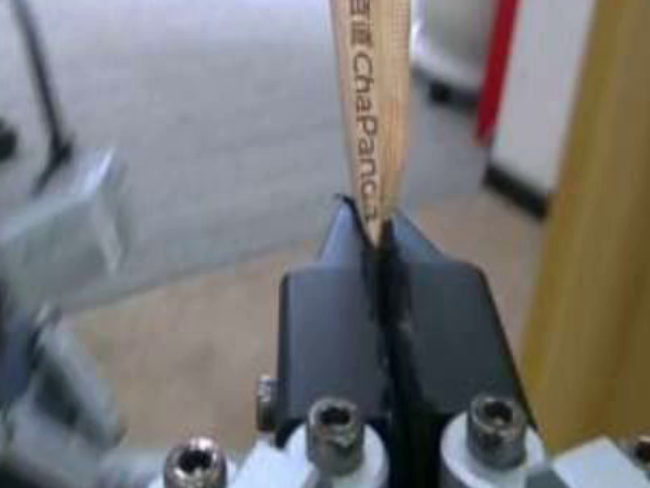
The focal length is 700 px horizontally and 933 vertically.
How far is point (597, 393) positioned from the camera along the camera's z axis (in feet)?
2.06

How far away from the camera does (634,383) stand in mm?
680

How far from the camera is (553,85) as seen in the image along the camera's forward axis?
1246 mm

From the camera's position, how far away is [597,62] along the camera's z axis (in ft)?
1.55

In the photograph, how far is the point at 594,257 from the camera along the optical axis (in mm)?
543

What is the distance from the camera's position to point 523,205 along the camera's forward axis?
1.34m

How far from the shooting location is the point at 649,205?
57.4 centimetres
